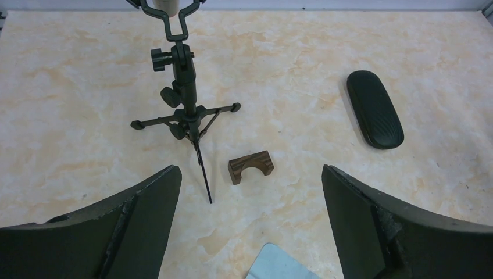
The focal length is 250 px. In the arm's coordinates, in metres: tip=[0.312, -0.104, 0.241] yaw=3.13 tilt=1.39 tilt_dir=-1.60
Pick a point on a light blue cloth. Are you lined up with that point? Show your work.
Light blue cloth: at (274, 265)
Spot straight below the gripper: (229, 233)
Gap right in the picture ≈ 0.061 m
Gap up in the picture ≈ -0.039 m
Picture right, in the arm's axes = (cos(yaw), sin(yaw)) = (cos(3.13), sin(3.13)) = (-1.000, 0.012)
Picture up, in the arm's axes = (-sin(yaw), cos(yaw)) = (-0.012, -1.000)
Move = gap right × picture right + gap up × picture up = 0.061 × (-1.000, 0.012) + (-0.039) × (-0.012, -1.000) = (-0.061, 0.040) m
Target = tip + move = (0.312, -0.104) + (-0.061, 0.040) = (0.251, -0.064) m
Length of the move = √((-0.061)² + 0.040²) = 0.073 m
Lined up (within 0.02 m)? 0.073 ≥ 0.02, so no
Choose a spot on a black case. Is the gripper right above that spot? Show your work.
Black case: at (377, 117)
Spot straight below the gripper: (229, 233)
Gap right in the picture ≈ 0.240 m
Gap up in the picture ≈ 0.186 m
Picture right, in the arm's axes = (cos(yaw), sin(yaw)) = (cos(3.13), sin(3.13)) = (-1.000, 0.012)
Picture up, in the arm's axes = (-sin(yaw), cos(yaw)) = (-0.012, -1.000)
Move = gap right × picture right + gap up × picture up = 0.240 × (-1.000, 0.012) + 0.186 × (-0.012, -1.000) = (-0.242, -0.183) m
Target = tip + move = (0.312, -0.104) + (-0.242, -0.183) = (0.070, -0.287) m
Length of the move = √((-0.242)² + (-0.183)²) = 0.303 m
Lined up (within 0.02 m)? 0.303 ≥ 0.02, so no
